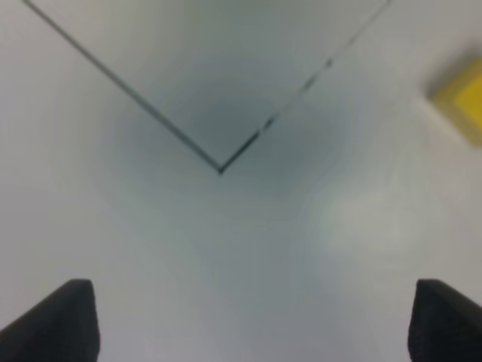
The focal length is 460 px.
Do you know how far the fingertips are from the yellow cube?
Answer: about 8.1 inches
